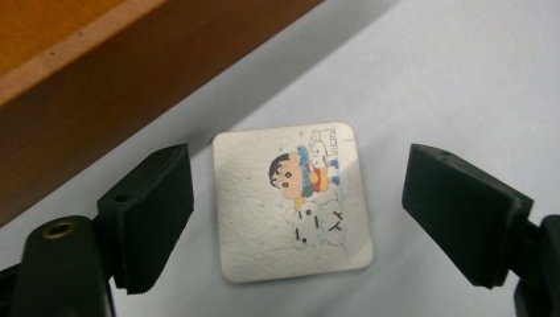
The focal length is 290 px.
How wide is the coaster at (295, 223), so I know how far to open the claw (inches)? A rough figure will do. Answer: 2 inches.
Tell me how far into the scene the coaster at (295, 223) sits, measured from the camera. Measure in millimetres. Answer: 109 millimetres.
